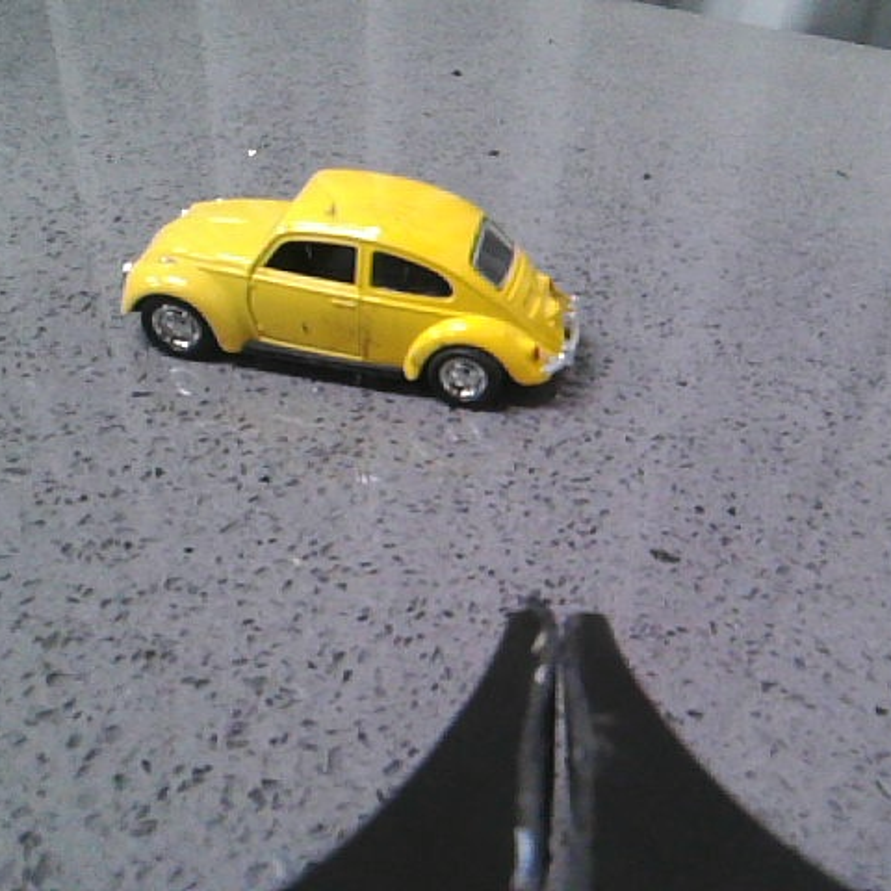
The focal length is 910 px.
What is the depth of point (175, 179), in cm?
29.7
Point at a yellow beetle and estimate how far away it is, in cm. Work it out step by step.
Location: (379, 270)
Edge pixels: (152, 242), (576, 315)
Size in pixels = sqrt((576 - 152)^2 + (315 - 242)^2) = 430 px
Real size ≈ 10.3 cm
Distance from the camera = focal length * real size / size in pixels = 910 * 10.3 / 430 = 21.8 cm
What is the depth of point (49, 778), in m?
0.137
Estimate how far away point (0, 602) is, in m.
0.160
